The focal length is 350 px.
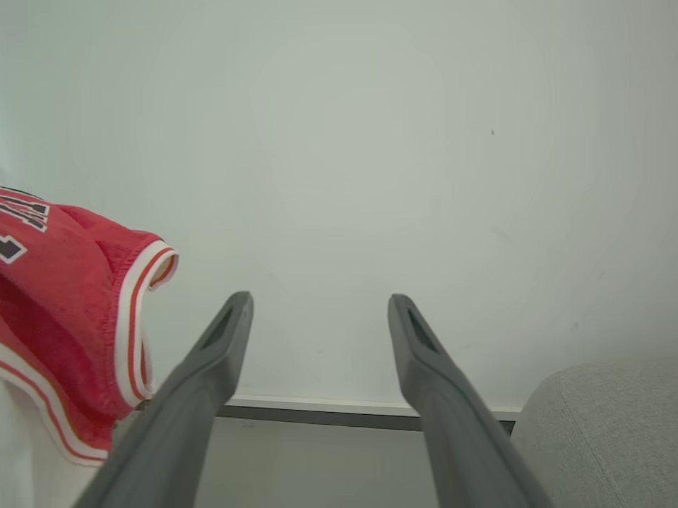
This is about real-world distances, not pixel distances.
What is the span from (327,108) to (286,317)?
1.326 feet

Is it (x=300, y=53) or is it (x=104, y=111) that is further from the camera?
(x=104, y=111)

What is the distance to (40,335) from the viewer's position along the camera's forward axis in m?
0.196

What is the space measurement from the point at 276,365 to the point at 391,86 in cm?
59.2

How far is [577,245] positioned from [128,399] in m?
0.636

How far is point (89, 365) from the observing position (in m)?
0.207

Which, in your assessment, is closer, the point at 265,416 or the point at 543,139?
the point at 543,139

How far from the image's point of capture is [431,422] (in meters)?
0.073

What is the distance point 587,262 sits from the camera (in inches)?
22.39

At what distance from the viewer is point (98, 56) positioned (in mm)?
630

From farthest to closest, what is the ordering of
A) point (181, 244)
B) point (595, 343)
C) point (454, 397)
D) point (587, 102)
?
point (181, 244) > point (595, 343) > point (587, 102) > point (454, 397)

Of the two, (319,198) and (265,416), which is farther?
(265,416)

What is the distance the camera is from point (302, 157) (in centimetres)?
61.2

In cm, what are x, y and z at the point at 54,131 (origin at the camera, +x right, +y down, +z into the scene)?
(-58.8, -25.4, 69.5)

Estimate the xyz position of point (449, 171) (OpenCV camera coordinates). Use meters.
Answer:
(0.175, -0.132, 0.571)

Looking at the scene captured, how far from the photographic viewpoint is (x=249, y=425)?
2.670 ft

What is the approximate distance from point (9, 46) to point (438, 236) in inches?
35.69

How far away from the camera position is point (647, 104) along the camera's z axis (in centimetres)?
49.2

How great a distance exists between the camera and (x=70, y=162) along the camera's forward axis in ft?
2.325

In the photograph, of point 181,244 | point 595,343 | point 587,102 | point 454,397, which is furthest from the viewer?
point 181,244

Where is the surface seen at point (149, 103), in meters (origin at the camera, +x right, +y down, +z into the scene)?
(-0.349, -0.277, 0.638)

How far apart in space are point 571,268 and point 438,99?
1.135ft

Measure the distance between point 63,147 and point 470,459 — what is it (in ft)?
3.002
